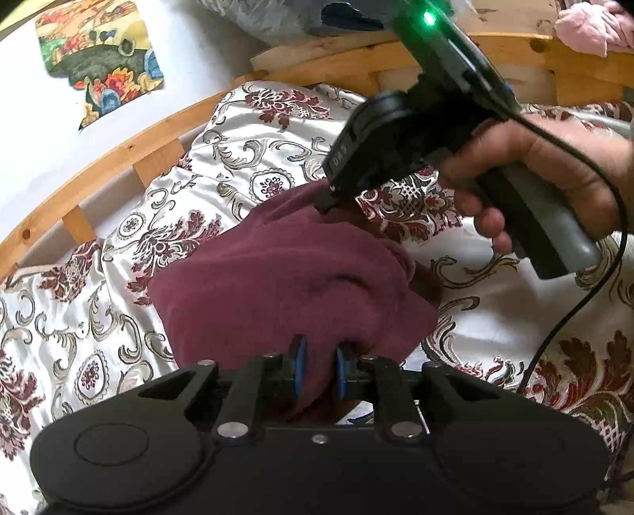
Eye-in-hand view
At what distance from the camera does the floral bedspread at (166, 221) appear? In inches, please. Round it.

17 inches

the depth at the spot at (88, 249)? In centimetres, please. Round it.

43 centimetres

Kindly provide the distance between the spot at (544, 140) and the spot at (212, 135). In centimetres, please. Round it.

55 centimetres

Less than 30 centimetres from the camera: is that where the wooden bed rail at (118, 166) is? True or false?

false

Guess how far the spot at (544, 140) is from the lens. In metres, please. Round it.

0.11 metres

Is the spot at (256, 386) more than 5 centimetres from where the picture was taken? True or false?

true

